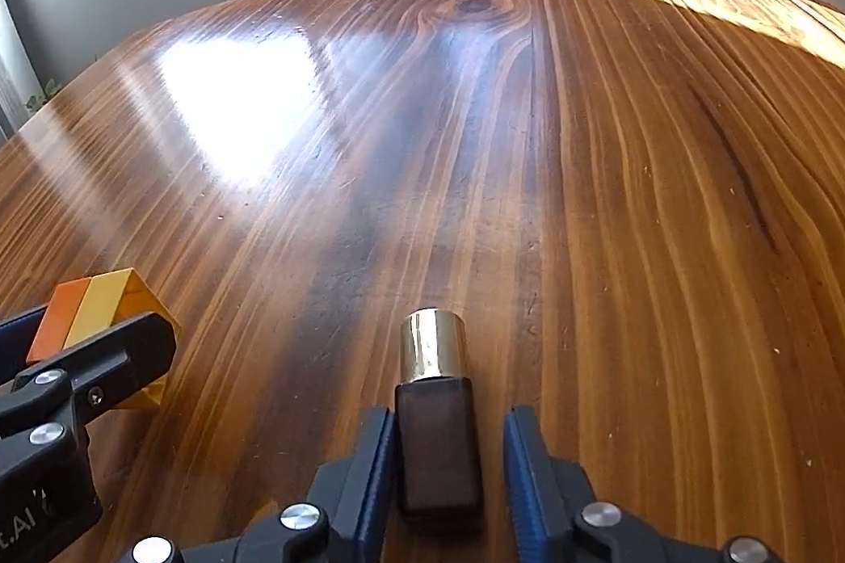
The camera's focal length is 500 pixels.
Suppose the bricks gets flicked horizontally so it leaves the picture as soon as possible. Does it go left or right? left
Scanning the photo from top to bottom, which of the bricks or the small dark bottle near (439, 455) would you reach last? the small dark bottle
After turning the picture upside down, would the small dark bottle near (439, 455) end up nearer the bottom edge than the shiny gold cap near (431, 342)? no
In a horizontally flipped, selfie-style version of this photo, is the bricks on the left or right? right
